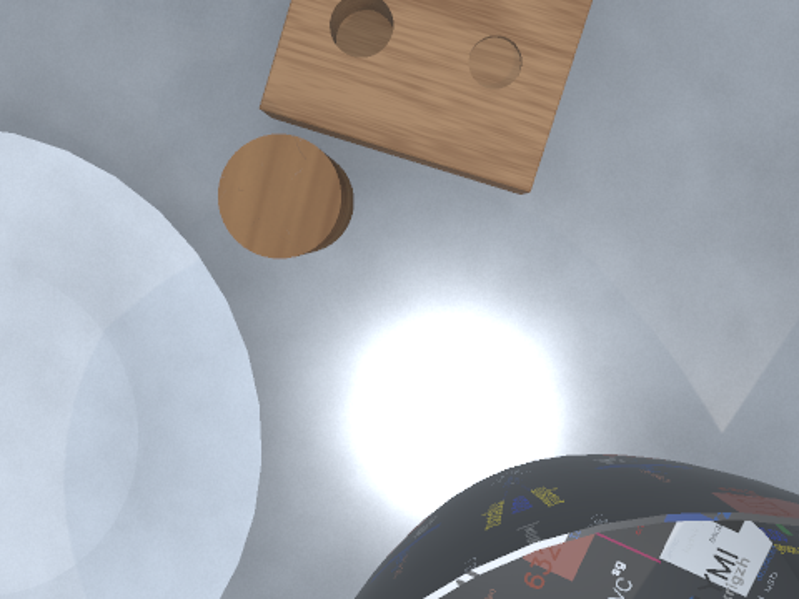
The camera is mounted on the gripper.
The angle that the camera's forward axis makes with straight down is 4 degrees.
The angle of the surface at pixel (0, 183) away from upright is 75 degrees.
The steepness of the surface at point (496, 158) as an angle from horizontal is 0 degrees.
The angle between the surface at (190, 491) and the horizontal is 15 degrees.
